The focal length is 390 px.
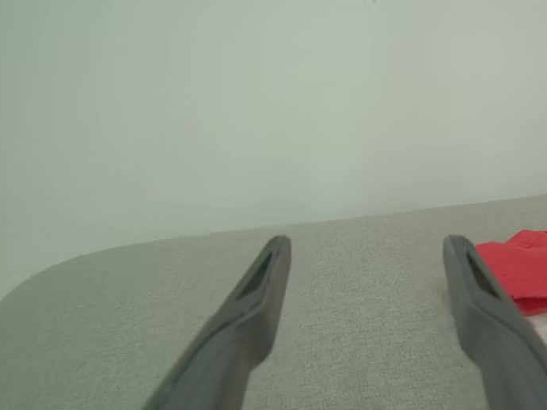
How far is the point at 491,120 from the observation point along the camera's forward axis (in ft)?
1.757

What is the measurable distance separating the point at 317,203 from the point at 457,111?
0.835ft

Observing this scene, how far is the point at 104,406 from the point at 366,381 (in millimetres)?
163

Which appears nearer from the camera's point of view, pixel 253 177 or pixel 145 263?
pixel 145 263

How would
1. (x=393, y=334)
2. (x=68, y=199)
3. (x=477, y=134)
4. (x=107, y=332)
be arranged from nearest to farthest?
(x=393, y=334)
(x=107, y=332)
(x=477, y=134)
(x=68, y=199)

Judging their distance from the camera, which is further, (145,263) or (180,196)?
(180,196)

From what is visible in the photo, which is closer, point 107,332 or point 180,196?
point 107,332

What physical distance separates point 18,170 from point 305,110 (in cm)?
40.2

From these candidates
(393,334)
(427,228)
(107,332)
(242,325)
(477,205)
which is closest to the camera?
(242,325)

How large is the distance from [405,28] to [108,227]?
1.684ft

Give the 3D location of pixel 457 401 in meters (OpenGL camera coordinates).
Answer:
(0.103, -0.112, -0.200)

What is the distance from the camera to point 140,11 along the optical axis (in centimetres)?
51.5

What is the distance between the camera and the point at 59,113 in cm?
57.0

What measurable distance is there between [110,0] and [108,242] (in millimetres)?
333

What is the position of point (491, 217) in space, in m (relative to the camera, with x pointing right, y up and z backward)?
(0.236, -0.013, -0.383)

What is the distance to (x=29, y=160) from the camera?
59.7cm

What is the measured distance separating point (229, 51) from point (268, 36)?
0.054 metres

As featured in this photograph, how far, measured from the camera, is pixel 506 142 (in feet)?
1.794

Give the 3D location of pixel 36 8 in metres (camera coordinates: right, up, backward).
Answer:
(-0.282, 0.237, -0.523)

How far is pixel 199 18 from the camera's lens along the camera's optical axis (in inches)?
20.19

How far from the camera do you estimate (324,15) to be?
1.636 ft

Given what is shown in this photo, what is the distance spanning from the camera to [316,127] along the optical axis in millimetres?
555

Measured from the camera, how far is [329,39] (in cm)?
51.0
